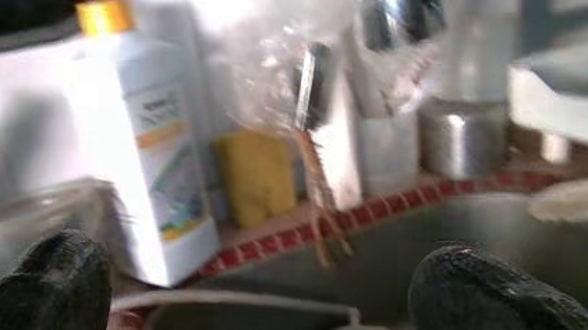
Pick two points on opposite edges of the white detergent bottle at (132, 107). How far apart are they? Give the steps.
Real size: about 22.9 cm
Edges: (113, 0), (164, 285)
Apparent size = sqrt((164 - 113)^2 + (285 - 0)^2) = 290 px
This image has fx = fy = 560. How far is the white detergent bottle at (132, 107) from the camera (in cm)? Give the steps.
Depth = focal length * real size / apparent size = 560 * 22.9 / 290 = 44.2 cm
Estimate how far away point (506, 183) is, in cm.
55.6
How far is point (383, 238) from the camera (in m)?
0.552
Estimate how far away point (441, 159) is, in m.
0.580
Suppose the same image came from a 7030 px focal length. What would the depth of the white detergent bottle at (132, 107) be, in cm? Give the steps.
Depth = focal length * real size / apparent size = 7030 * 22.9 / 290 = 555.1 cm
